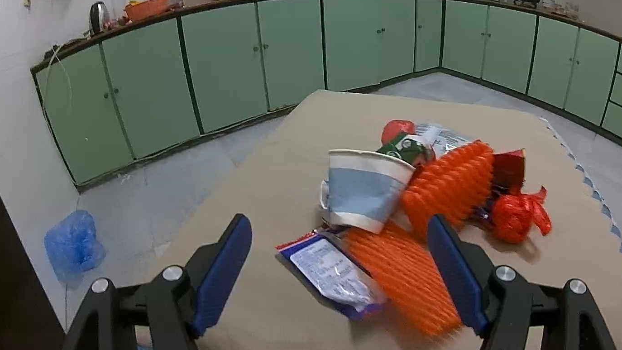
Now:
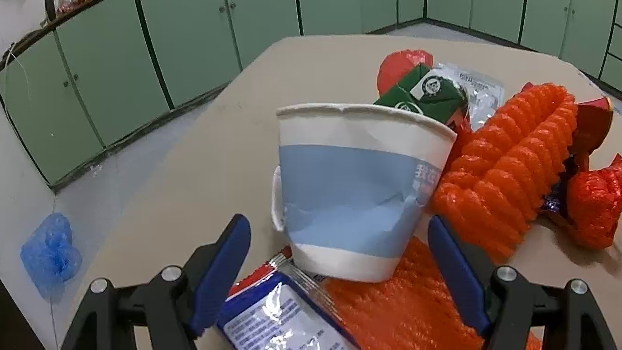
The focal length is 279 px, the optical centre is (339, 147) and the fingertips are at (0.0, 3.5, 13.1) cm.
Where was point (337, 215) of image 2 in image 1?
[354, 199]
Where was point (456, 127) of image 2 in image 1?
[420, 164]
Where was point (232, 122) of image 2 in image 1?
[282, 156]
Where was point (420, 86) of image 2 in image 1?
[400, 143]
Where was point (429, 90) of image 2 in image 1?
[405, 145]
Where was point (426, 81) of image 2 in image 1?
[403, 141]
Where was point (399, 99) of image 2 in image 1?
[389, 149]
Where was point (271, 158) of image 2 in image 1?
[315, 176]
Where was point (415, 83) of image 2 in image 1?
[398, 141]
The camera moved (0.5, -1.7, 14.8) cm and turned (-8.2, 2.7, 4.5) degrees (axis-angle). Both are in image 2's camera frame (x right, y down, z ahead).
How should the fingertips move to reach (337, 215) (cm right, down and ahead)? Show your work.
Match in image 1: (354, 199)
Lens distortion: small
Corrected for the turn = (354, 199) rotated by (8.2, -2.7, -4.5) degrees = (343, 158)
Disparity in y = 158 - 215 = -57 px
Pixels from centre = 158 - 147 = 11 px
Depth = (focal length * move down - pixels from centre * move ahead) / disparity = (279 * (-1.7) - 11 * 14.8) / (-57) = (-474.3 - 162.8) / (-57) = -637.1 / (-57) = 11.2 cm
Right of the camera = (x - centre x) * depth / focal length = (337 - 339) * 11.2 / 279 = -0.1 cm
Down from the camera = (y - centre y) * depth / focal length = (215 - 147) * 11.2 / 279 = 2.7 cm
Offset = (right, down, depth) - fingertips = (-0.1, 2.7, 11.2) - (0.0, 3.5, 13.1) = (-0.1, -0.8, -1.9) cm
Would the fingertips close on that exact spot? maybe
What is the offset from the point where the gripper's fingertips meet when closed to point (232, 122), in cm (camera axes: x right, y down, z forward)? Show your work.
Match in image 1: (282, 156)
Lens distortion: too large to triangulate
Depth ~ 28.0 cm
Right of the camera ~ -11.4 cm
Down from the camera ~ -2.6 cm
Offset = (right, down, depth) - fingertips = (-11.4, -2.6, 28.0) - (0.0, 3.5, 13.1) = (-11.4, -6.1, 14.9) cm
Would the fingertips close on that exact spot? no
